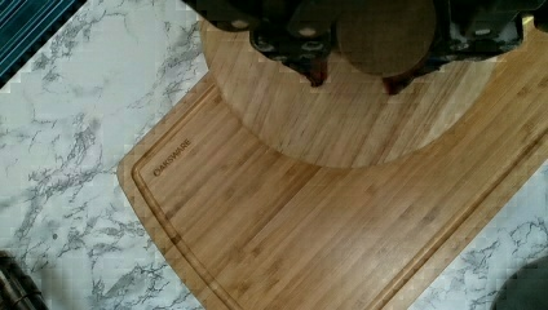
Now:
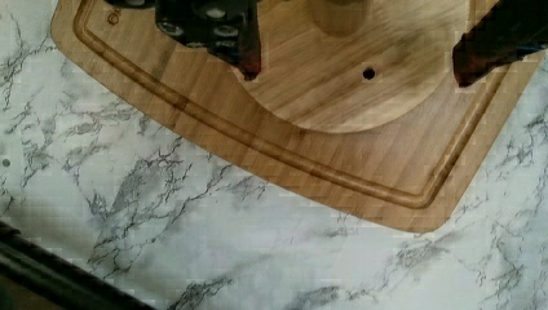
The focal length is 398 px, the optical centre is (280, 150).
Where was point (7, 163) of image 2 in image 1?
[55, 237]
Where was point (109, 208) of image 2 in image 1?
[104, 293]
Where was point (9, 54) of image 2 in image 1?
[89, 168]
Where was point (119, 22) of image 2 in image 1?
[160, 175]
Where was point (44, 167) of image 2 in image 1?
[76, 248]
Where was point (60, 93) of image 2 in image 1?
[107, 203]
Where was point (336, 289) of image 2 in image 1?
out of view
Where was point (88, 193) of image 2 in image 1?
[96, 277]
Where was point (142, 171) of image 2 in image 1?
[136, 275]
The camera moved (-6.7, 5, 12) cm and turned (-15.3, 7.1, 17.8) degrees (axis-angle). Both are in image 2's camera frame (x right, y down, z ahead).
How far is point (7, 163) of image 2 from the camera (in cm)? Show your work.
Same point in image 1: (55, 237)
Lens distortion: small
Without the rotation = (55, 237) rotated by (15.3, -7.1, -17.8) degrees = (21, 207)
Parallax in y = 207 − 163 = 44 px
Pixels from centre = 207 − 150 = 57 px
Depth = (focal length × move down − pixels from centre × move ahead) ÷ parallax = (398 × 5 − 57 × 12) ÷ 44 = (1990 − 684) ÷ 44 = 1306 ÷ 44 = 29.7 cm
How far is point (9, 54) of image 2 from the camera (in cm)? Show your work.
Same point in image 1: (89, 168)
Lens distortion: small
Without the rotation = (89, 168) rotated by (15.3, -7.1, -17.8) degrees = (23, 130)
Parallax in y = 130 − 54 = 76 px
Pixels from centre = 130 − 150 = -20 px
Depth = (focal length × move down − pixels from centre × move ahead) ÷ parallax = (398 × 5 − (-20) × 12) ÷ 76 = (1990 − (-240)) ÷ 76 = 2230 ÷ 76 = 29.3 cm
